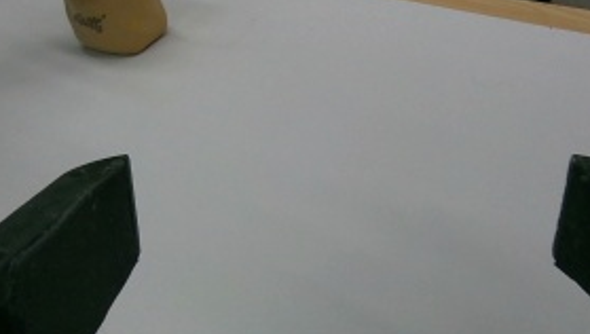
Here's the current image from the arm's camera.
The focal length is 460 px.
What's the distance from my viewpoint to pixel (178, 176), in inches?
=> I'd estimate 11.3 in.
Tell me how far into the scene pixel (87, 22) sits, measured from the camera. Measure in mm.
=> Around 381 mm.
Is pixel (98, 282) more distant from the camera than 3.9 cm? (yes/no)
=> Yes.
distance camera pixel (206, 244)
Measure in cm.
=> Maybe 24.6 cm.
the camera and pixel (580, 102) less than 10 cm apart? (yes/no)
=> No.
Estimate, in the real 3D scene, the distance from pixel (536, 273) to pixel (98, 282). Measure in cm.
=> Best guess: 20.6 cm.
